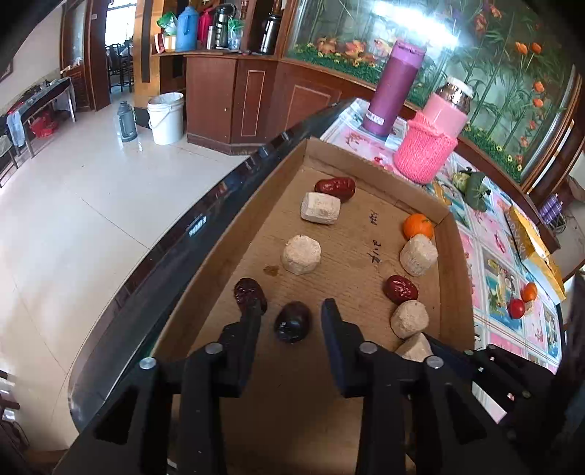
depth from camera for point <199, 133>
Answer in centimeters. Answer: Around 141.8 centimeters
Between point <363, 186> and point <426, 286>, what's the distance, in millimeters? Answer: Around 138 millimeters
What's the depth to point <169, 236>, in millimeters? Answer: Around 182 millimeters
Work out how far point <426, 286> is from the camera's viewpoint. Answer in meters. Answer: Around 0.195 meters
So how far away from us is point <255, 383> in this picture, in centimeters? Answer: Around 12.1 centimeters
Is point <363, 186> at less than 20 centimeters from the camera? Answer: No
